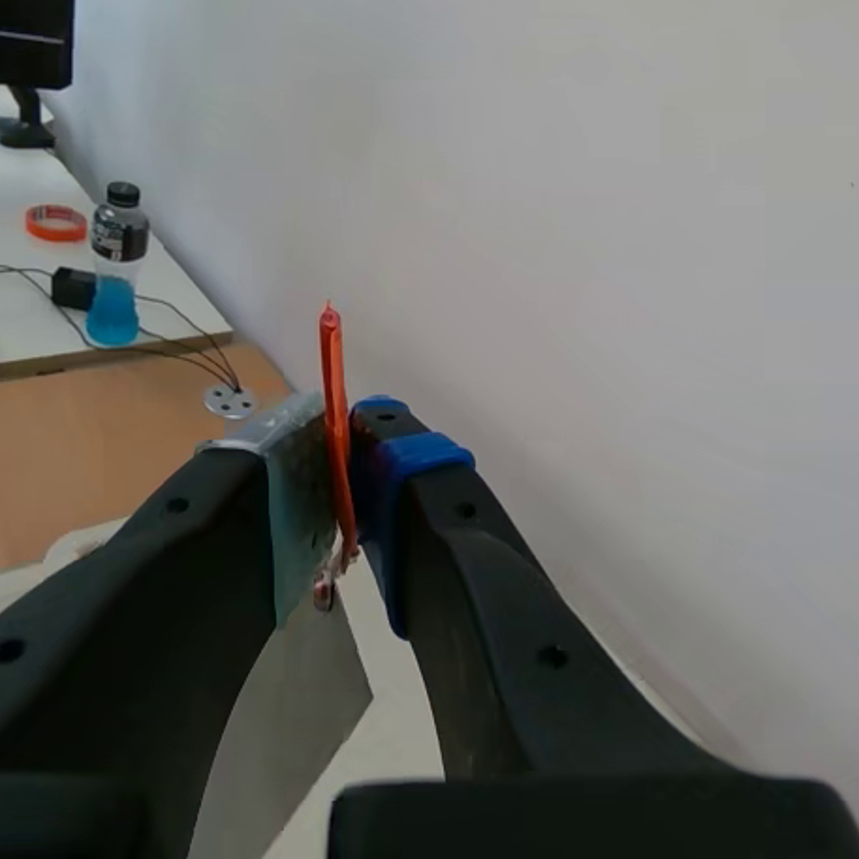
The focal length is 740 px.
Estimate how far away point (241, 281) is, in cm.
113.4
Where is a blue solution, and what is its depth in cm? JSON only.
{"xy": [113, 326], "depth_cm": 101.5}
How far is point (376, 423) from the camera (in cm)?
11.6
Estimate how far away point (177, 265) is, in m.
1.230
